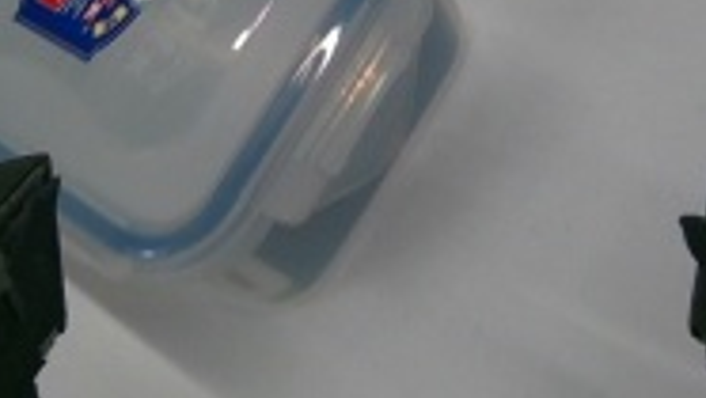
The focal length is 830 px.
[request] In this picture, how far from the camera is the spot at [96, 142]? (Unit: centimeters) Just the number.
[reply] 15.2
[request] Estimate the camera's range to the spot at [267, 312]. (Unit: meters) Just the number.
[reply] 0.183
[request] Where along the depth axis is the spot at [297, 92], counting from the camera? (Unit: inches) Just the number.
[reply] 5.5
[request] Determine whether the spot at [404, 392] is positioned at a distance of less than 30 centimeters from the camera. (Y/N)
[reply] Y
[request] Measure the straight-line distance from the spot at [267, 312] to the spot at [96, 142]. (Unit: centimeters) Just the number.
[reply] 5.5
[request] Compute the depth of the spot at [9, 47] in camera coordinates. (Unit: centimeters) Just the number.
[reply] 17.2
